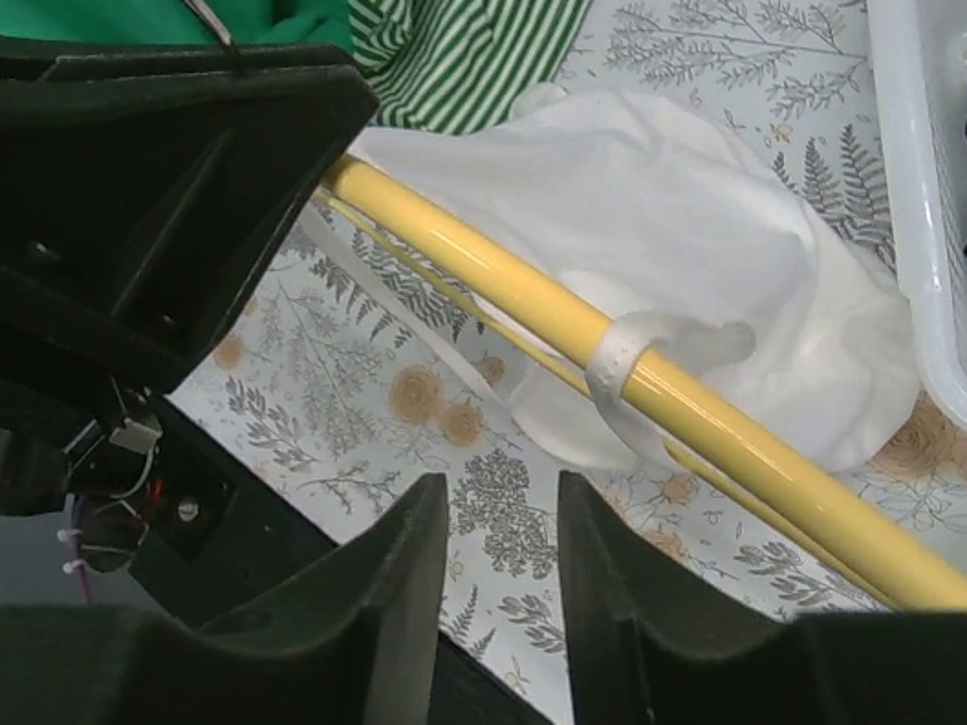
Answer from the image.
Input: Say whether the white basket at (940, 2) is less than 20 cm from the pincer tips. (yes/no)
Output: no
